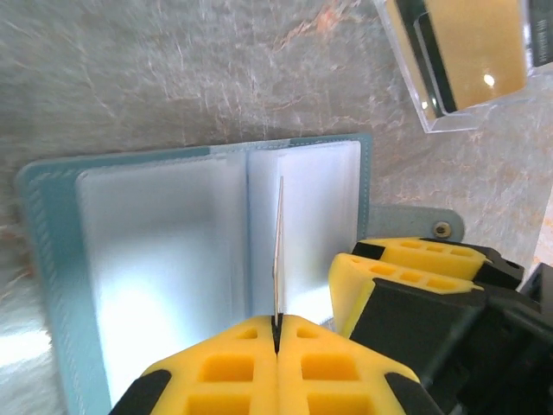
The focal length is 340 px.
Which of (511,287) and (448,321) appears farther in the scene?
(511,287)

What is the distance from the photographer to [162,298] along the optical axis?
129 mm

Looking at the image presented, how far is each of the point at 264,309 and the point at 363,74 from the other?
0.130 m

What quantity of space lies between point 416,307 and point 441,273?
2.00 inches

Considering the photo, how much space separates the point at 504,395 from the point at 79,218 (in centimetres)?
15.1

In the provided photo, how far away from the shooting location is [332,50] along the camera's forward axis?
161 mm

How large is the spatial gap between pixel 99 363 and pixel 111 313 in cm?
1.9

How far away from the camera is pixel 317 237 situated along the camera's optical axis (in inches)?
6.58

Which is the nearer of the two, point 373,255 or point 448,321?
point 448,321

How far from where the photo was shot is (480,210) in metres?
0.339

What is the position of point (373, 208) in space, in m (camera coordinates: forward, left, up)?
(0.210, -0.063, 0.000)

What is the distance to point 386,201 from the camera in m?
0.220

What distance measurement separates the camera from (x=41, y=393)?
0.357ft

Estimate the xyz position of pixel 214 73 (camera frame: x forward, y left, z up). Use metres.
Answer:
(0.124, 0.021, 0.049)

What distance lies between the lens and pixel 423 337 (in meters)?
0.123

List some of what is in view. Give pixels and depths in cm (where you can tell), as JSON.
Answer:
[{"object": "card holder", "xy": [51, 225], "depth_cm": 10.1}, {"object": "thin pale sheet", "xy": [279, 233]}]

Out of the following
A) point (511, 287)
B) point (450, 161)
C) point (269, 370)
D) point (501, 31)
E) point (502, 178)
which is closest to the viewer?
point (269, 370)

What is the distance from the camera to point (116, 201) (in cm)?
11.1
